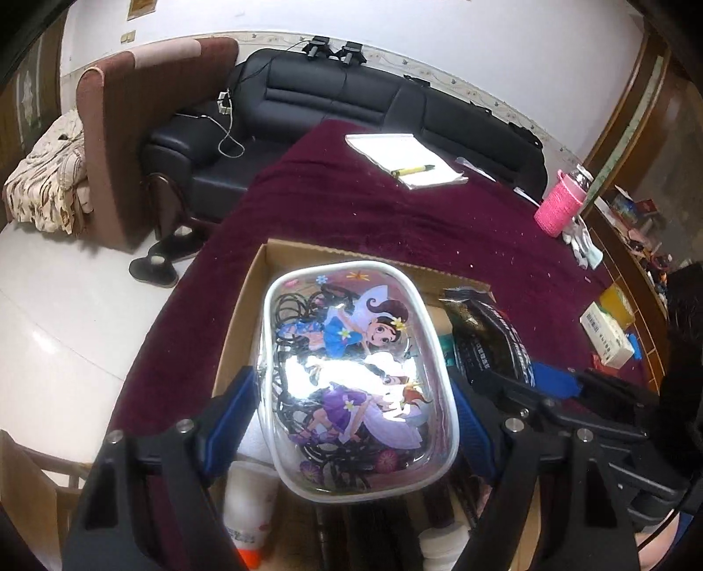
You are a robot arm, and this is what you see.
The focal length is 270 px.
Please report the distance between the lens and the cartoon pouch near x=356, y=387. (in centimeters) 9.2 cm.
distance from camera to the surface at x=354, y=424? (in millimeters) 87 mm.
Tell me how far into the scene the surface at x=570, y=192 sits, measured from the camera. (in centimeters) 40.2 cm.
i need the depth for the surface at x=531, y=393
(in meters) 0.107 m.
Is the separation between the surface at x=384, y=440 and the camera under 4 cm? No.
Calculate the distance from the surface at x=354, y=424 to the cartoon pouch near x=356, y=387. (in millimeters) 13 mm.
